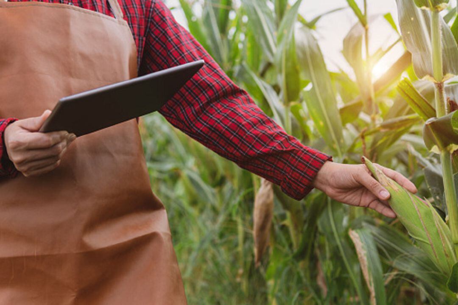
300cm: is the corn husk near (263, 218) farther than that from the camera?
No.
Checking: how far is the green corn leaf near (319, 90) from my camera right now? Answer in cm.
162.8cm.
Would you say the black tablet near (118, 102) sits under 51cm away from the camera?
No.
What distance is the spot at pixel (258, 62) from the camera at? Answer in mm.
2068mm.
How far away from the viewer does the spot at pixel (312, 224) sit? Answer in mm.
1682mm.
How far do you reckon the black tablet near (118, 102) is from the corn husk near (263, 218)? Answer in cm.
68.1cm.
